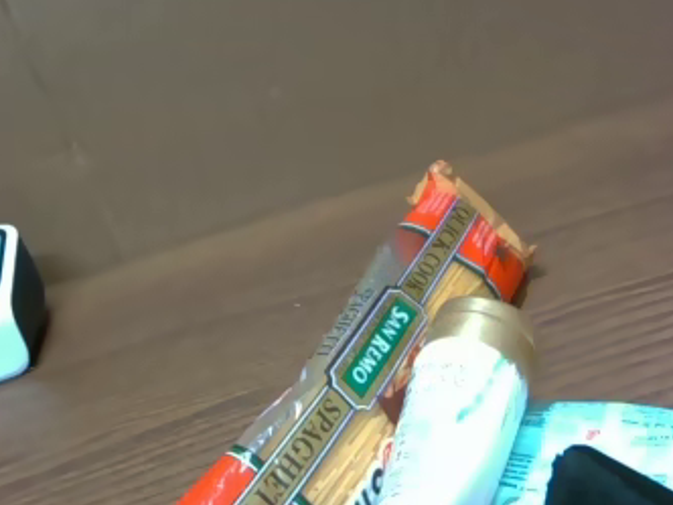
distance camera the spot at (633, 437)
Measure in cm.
27.9
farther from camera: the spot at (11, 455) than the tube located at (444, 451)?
yep
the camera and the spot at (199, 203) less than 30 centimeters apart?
nope
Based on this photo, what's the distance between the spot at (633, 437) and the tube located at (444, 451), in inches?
3.0
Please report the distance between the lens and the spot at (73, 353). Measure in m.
0.502
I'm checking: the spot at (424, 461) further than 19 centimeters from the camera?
yep
